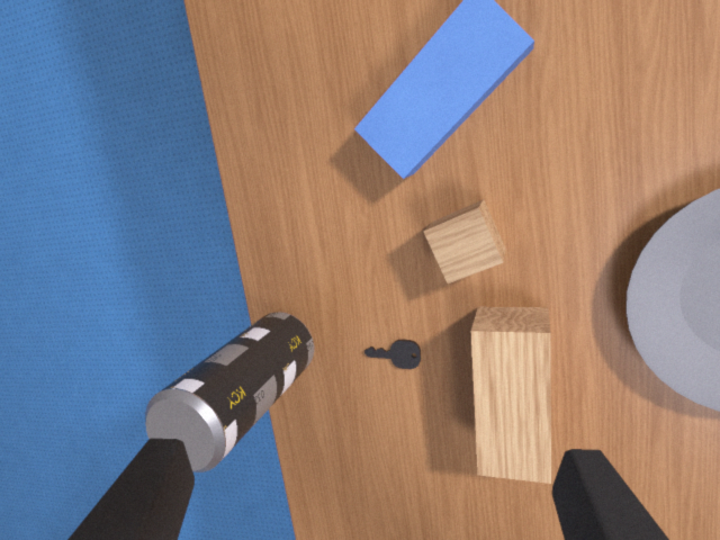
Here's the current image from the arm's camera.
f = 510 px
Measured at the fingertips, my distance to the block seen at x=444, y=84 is 24 centimetres.
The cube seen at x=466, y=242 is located 21 centimetres from the end effector's fingertips.
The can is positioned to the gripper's left.
